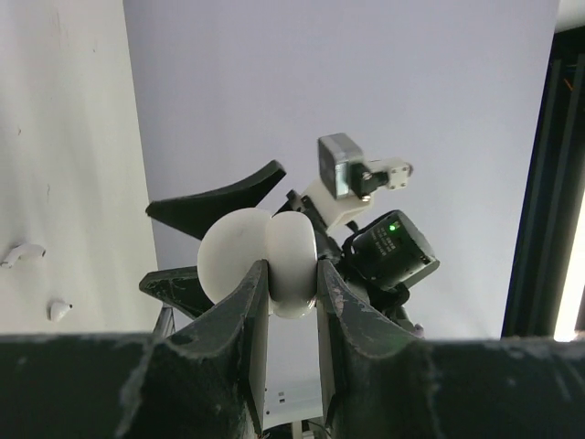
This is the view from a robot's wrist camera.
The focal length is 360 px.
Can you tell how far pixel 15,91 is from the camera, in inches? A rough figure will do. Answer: 11 in
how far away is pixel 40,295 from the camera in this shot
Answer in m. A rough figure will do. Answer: 0.29 m
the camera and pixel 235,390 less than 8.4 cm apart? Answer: yep
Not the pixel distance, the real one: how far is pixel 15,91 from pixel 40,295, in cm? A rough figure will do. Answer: 16 cm
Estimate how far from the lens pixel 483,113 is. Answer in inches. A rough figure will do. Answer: 33 in
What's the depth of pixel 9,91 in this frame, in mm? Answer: 266 mm
